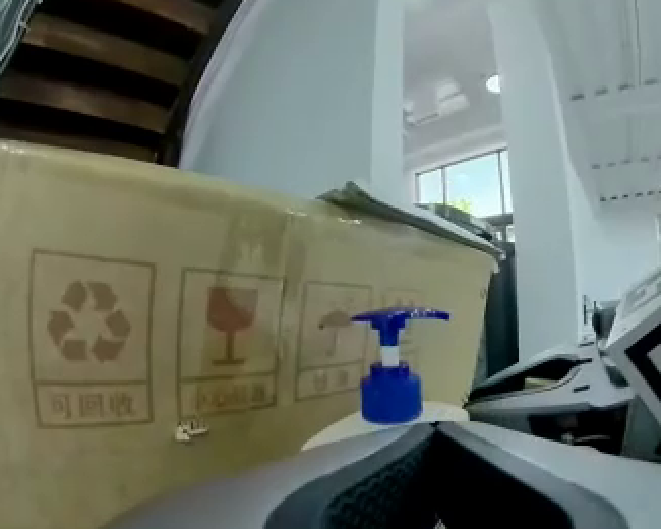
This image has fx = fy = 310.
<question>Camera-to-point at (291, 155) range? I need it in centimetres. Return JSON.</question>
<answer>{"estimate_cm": 79.5}</answer>
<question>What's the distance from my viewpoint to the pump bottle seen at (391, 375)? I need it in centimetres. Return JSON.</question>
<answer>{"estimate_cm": 14.0}</answer>
